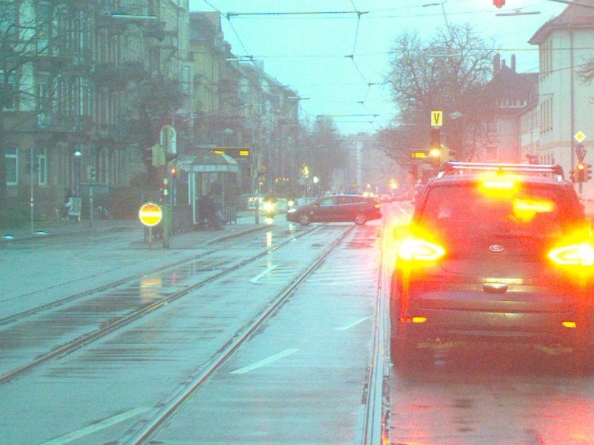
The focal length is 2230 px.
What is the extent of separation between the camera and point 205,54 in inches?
2410

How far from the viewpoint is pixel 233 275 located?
61278 millimetres

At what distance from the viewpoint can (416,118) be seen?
61.9 m

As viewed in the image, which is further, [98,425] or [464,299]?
[464,299]

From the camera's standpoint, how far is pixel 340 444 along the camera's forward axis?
540 inches

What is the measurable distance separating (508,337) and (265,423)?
14.5ft

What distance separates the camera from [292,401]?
1654 centimetres

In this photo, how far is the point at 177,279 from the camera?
6135 cm

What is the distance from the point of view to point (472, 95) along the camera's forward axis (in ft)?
202

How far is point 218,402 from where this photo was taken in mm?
16498

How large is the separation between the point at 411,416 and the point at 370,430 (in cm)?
95

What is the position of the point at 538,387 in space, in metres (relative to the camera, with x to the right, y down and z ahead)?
(1.98, 1.35, 18.22)

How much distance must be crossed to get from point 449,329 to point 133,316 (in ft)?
142

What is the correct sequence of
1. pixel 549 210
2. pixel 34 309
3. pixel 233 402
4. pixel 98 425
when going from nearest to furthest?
pixel 98 425 → pixel 233 402 → pixel 549 210 → pixel 34 309

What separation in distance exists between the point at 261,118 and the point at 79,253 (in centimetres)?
615

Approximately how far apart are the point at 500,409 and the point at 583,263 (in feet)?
10.1

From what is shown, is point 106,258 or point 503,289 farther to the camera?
point 106,258

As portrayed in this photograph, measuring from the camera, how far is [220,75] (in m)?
61.1

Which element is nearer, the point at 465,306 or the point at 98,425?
the point at 98,425

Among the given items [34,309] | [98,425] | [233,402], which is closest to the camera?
[98,425]

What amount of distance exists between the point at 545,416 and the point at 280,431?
6.77ft

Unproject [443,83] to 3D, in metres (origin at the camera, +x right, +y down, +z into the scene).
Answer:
(4.05, -3.82, 61.76)

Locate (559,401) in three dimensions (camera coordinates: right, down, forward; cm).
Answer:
(194, 131, 1643)
